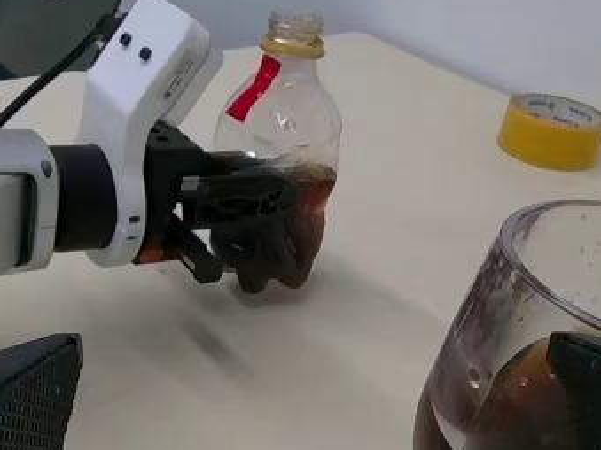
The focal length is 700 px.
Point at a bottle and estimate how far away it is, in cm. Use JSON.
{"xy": [279, 119], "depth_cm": 36.6}
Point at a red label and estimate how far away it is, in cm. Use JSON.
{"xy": [240, 110], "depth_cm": 37.3}
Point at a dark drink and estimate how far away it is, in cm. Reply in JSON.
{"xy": [266, 248], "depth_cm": 37.6}
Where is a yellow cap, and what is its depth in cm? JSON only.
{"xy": [555, 133], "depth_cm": 60.6}
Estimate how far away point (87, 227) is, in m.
0.31
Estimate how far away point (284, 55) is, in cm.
36.5
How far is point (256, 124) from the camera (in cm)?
36.8
